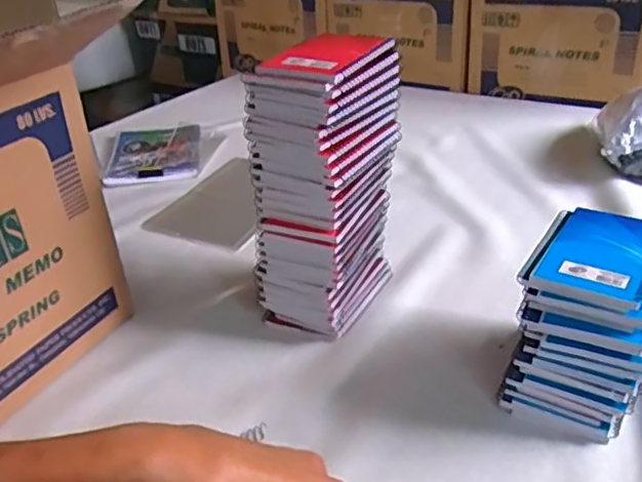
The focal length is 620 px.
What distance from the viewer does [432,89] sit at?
1.390 metres

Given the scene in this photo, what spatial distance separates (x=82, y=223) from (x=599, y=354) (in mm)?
501

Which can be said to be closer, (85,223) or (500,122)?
(85,223)

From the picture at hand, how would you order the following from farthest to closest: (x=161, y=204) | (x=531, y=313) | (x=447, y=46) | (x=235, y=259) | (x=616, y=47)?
(x=447, y=46) → (x=616, y=47) → (x=161, y=204) → (x=235, y=259) → (x=531, y=313)

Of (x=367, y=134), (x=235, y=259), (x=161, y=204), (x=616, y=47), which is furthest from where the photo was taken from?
(x=616, y=47)

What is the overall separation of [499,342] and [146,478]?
0.490m

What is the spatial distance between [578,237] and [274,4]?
4.027ft

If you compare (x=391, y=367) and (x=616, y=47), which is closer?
(x=391, y=367)

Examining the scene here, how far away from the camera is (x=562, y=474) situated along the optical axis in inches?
19.75

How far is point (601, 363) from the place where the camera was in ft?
1.657

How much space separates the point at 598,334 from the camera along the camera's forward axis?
49.6cm

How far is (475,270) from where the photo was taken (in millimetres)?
764

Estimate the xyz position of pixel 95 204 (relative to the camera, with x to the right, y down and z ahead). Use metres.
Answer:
(-0.236, -0.038, 0.648)

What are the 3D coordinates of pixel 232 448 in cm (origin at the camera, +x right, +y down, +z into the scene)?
(-3.7, 8.6, 25.7)

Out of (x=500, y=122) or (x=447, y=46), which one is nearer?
(x=500, y=122)

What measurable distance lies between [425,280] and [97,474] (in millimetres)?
568

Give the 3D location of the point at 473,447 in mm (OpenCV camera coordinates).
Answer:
(132, 178, 535)

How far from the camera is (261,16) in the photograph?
5.250ft

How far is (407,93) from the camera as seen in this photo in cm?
137.3

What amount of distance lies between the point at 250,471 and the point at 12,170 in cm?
41.3

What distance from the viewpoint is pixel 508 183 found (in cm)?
97.4

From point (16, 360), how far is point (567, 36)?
1.092 metres

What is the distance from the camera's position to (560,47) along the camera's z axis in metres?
1.200
